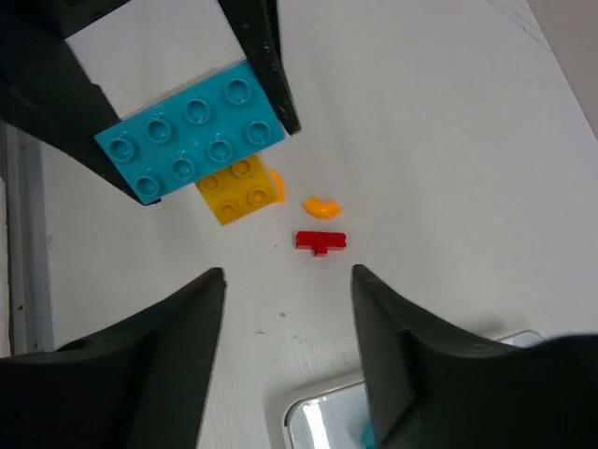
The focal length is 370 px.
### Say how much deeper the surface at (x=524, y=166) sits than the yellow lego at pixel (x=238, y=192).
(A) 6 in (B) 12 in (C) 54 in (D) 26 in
(B)

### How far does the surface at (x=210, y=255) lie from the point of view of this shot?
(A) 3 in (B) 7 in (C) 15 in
(C)

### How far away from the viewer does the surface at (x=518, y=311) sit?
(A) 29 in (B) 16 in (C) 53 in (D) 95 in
(B)

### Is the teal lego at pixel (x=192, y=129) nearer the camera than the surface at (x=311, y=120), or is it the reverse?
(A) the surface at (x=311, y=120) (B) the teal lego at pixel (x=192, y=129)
(B)

